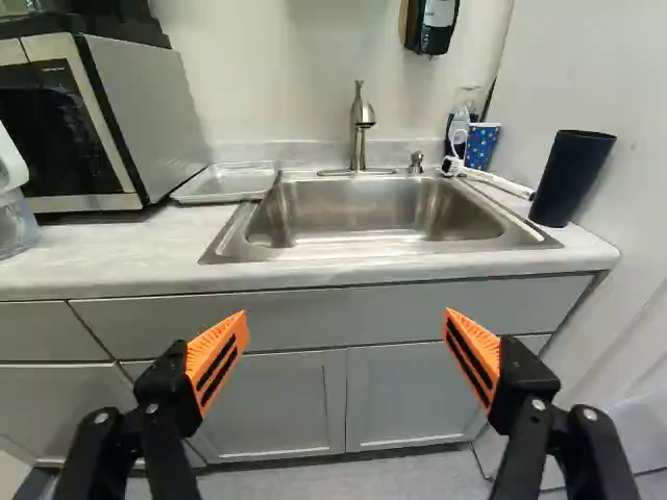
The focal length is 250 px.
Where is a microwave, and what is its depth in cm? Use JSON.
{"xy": [167, 115], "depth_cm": 58.4}
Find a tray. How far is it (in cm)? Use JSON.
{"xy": [227, 184], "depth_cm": 69.1}
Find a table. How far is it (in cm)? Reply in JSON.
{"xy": [103, 250], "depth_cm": 43.3}
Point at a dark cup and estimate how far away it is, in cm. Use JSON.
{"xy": [571, 180], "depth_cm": 43.7}
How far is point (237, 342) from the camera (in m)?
0.17
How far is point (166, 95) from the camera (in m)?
0.58
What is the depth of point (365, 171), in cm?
79.4
